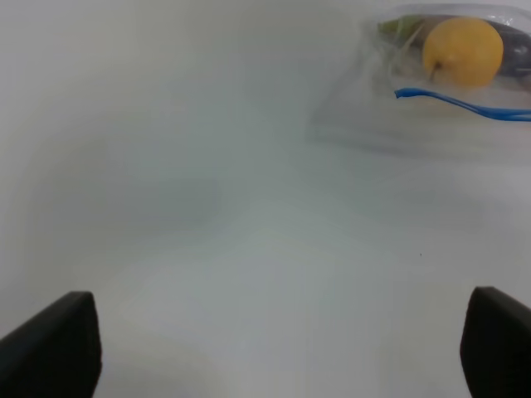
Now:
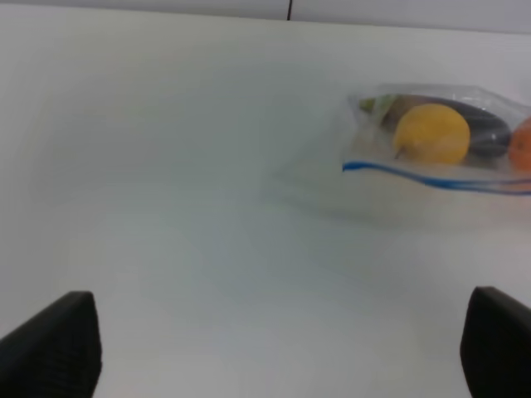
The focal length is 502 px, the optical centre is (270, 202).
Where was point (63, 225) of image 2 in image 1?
[72, 133]
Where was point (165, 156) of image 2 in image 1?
[178, 77]
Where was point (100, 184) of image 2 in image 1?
[111, 99]
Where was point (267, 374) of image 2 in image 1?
[281, 273]
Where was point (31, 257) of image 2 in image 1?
[39, 160]
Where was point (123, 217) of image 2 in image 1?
[133, 129]
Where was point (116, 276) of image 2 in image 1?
[125, 180]
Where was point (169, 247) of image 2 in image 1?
[180, 156]
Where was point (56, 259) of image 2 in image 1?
[64, 163]
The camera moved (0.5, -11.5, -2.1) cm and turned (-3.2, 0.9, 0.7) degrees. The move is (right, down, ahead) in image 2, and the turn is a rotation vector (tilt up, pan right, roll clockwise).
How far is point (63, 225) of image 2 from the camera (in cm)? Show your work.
Same point in image 1: (72, 133)
Lens distortion: small
Corrected for the turn = (72, 133) rotated by (3.2, -0.9, -0.7) degrees = (60, 106)
Disparity in y = 106 - 225 = -119 px
Pixels from centre = 106 - 202 = -96 px
Depth = (focal length × move down - pixels from centre × move ahead) / disparity = (502 × (-11.5) - (-96) × (-2.1)) / (-119) = (-5773 - 201.6) / (-119) = -5974.6 / (-119) = 50.2 cm
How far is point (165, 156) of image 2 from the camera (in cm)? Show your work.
Same point in image 1: (178, 77)
Lens distortion: small
Corrected for the turn = (178, 77) rotated by (3.2, -0.9, -0.7) degrees = (167, 48)
Disparity in y = 48 - 156 = -108 px
Pixels from centre = 48 - 202 = -154 px
Depth = (focal length × move down - pixels from centre × move ahead) / disparity = (502 × (-11.5) - (-154) × (-2.1)) / (-108) = (-5773 - 323.4) / (-108) = -6096.4 / (-108) = 56.4 cm
